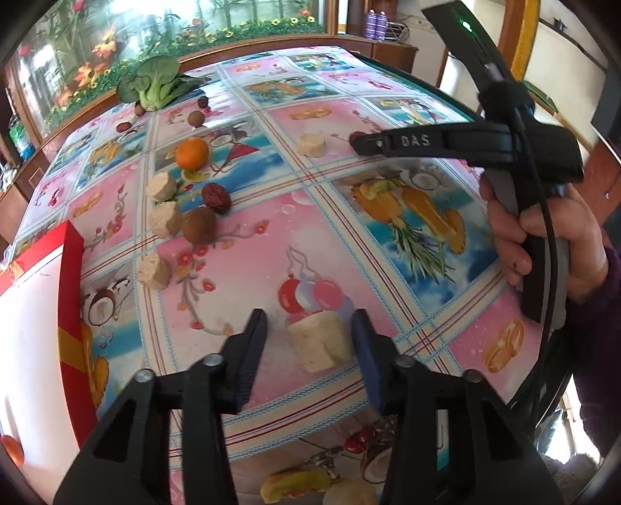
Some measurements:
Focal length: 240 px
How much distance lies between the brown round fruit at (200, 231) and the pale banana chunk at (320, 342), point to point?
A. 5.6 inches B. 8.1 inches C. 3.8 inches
C
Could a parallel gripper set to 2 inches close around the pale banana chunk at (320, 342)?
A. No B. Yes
B
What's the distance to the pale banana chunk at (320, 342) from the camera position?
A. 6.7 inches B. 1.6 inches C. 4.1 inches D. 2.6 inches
C
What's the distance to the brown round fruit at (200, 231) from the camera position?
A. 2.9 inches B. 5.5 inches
B
